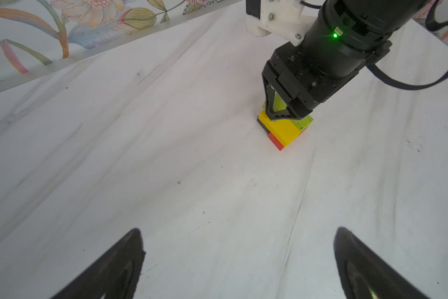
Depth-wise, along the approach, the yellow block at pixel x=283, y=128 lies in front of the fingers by 19.7 centimeters.
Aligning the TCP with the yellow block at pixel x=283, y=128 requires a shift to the right.
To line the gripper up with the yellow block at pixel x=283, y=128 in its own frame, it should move 6.9 centimeters to the right and 4.3 centimeters down.
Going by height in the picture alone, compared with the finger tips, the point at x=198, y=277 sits lower.
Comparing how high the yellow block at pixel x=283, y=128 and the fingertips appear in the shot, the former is higher.
